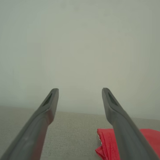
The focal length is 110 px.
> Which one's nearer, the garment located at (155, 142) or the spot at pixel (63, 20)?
The garment located at (155, 142)
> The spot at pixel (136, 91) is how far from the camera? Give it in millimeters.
571 millimeters
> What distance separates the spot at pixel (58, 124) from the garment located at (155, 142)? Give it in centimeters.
28.3 centimeters
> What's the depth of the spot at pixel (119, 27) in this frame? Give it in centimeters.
49.2 centimeters
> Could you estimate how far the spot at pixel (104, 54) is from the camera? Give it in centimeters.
53.2 centimeters
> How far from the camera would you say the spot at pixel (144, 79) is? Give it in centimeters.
55.2 centimeters
